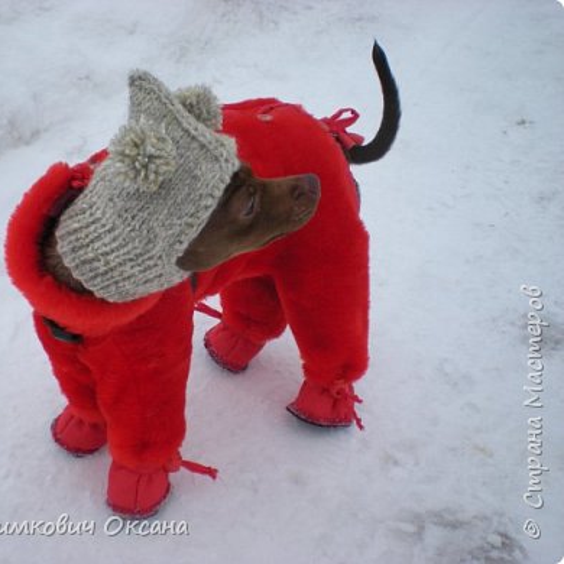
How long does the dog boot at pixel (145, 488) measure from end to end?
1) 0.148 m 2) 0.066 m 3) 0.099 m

3) 0.099 m

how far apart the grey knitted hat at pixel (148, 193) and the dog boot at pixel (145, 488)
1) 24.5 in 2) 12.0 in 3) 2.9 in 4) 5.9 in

2) 12.0 in

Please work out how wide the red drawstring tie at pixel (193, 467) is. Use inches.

0.3 in

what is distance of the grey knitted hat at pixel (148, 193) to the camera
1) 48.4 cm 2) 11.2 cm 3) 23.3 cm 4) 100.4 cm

1) 48.4 cm

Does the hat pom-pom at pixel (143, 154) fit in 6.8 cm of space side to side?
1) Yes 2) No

1) Yes

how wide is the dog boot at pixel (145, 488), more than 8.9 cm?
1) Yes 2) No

2) No

